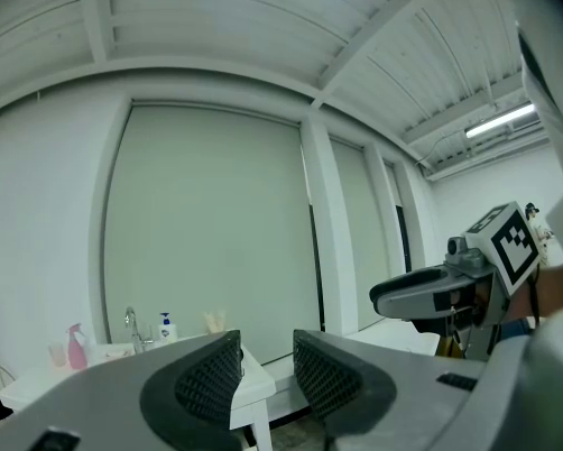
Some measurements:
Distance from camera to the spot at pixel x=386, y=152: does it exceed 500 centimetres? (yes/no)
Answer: no
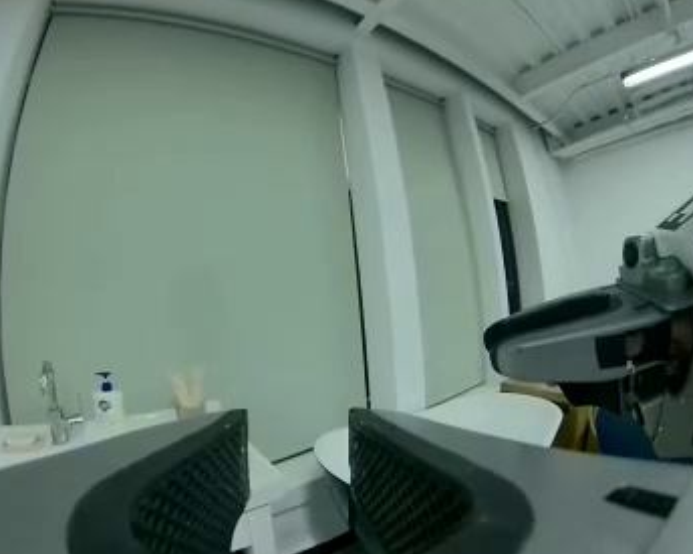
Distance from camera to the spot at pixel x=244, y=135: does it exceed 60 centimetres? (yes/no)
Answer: yes
